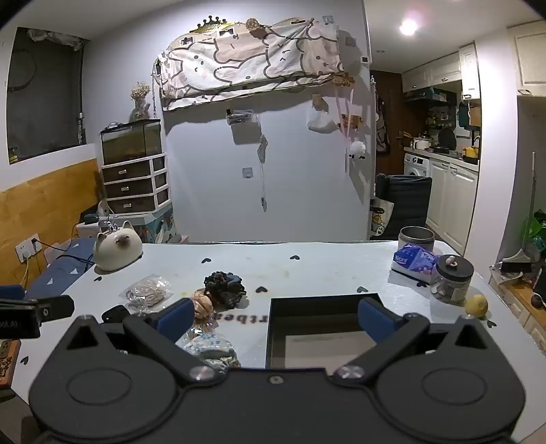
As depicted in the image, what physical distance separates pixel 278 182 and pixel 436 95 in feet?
7.880

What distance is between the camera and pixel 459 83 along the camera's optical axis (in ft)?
5.585

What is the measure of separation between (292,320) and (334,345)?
0.309 ft

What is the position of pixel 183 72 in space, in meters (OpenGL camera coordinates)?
(-0.512, 0.885, -1.084)

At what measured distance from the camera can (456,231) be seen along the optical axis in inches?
77.14

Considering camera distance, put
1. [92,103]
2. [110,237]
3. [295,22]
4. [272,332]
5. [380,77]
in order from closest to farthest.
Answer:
[272,332], [110,237], [295,22], [92,103], [380,77]

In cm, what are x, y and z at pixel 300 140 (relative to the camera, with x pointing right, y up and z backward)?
(11.5, 49.9, -125.1)

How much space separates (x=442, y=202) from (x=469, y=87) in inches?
47.01

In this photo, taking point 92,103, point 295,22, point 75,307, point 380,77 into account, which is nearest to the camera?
point 75,307

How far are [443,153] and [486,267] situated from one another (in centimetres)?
140.9

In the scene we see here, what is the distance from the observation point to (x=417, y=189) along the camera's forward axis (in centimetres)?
134.7

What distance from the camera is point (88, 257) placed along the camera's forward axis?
913mm

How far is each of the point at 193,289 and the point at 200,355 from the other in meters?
0.272

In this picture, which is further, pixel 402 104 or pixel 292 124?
pixel 402 104

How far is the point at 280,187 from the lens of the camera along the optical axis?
1361 mm

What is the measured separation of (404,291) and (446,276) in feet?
0.359

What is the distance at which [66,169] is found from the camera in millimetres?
1057

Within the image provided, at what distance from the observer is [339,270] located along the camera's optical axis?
25.63 inches

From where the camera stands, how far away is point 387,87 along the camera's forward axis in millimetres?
2794

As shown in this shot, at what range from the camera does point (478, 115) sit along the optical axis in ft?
4.763

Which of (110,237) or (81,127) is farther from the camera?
(81,127)

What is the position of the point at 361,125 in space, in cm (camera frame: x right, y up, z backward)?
(42.8, 58.0, -117.9)
